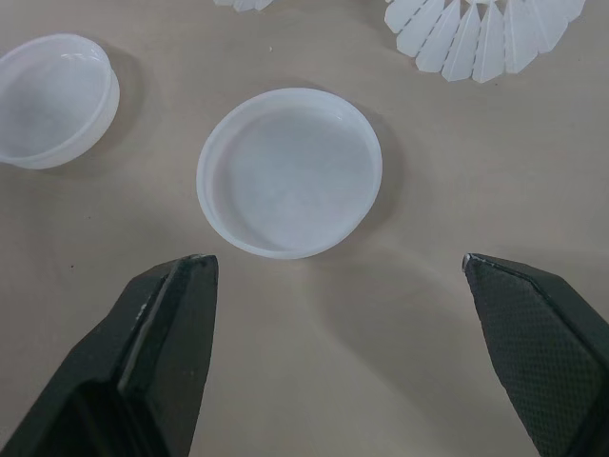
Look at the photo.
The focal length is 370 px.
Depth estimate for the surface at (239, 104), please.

I'd say 17.0 centimeters.

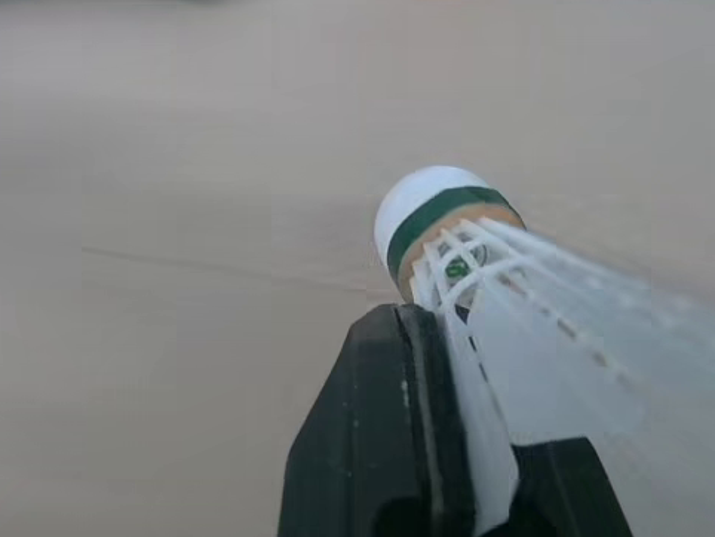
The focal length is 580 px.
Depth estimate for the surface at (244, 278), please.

I'd say 17.4 centimeters.

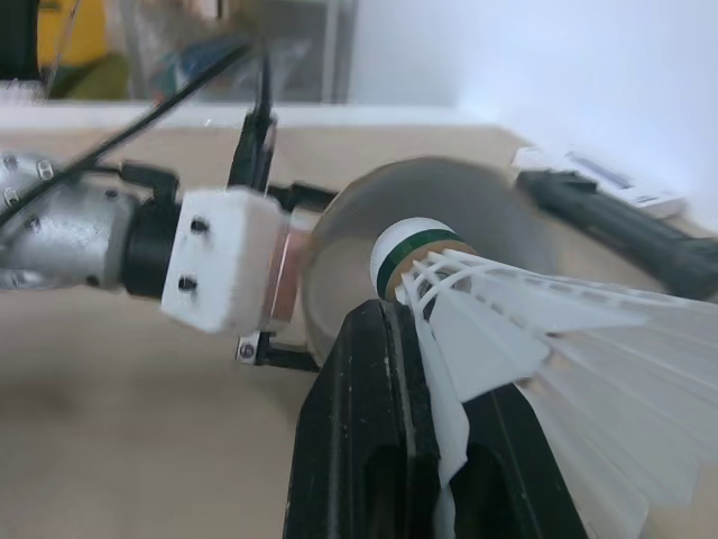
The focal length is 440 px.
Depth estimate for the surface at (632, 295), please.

I'd say 7.8 centimeters.

